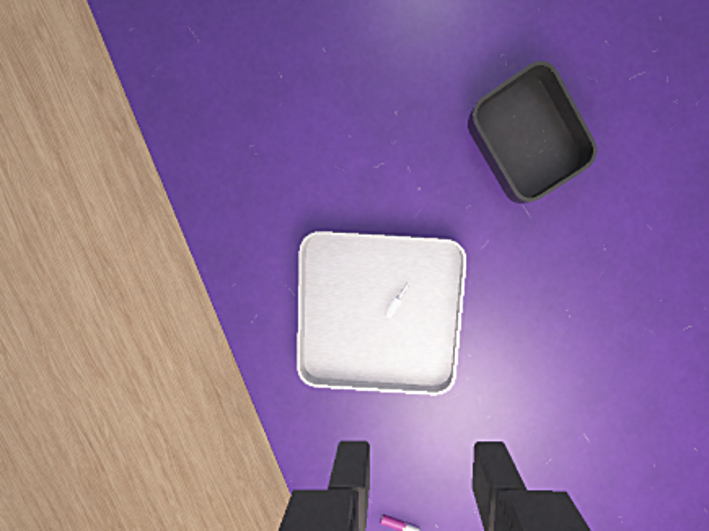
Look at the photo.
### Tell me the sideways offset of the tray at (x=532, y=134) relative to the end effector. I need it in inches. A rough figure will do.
right 5

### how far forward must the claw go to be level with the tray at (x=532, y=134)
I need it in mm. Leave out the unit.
307

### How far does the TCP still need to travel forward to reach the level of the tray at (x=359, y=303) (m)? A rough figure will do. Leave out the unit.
0.31

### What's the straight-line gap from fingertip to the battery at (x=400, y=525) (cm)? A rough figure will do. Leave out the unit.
38

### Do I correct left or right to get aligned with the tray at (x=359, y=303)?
left

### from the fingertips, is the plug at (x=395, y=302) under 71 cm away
yep

